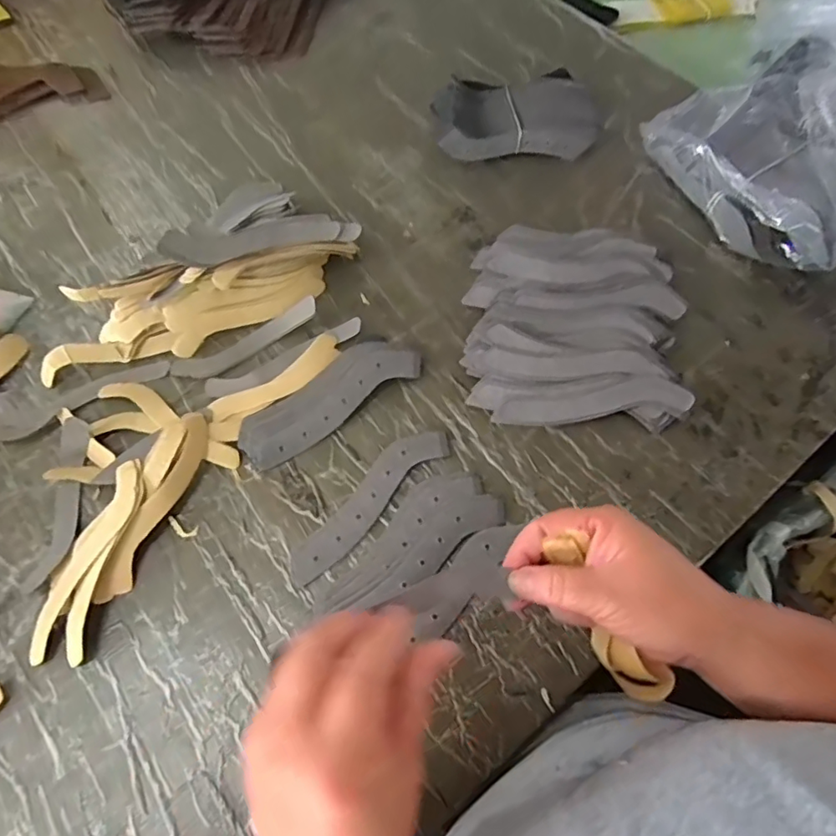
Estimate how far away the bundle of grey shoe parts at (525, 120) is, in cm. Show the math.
Edge pixels: (433, 113), (598, 110)
Physical span ≈ 18.2 cm
Span in pixels = √((598 - 433)² + (113 - 110)²) = 165 px
Focal length ≈ 540 px
Distance = focal length × physical span / span in pixels = 540 × 18.2 / 165 = 59.6 cm
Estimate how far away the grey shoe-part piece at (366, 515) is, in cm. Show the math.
Edge pixels: (292, 578), (441, 432)
Physical span ≈ 16.8 cm
Span in pixels = √((441 - 292)² + (578 - 432)²) = 209 px
Distance = focal length × physical span / span in pixels = 540 × 16.8 / 209 = 43.4 cm
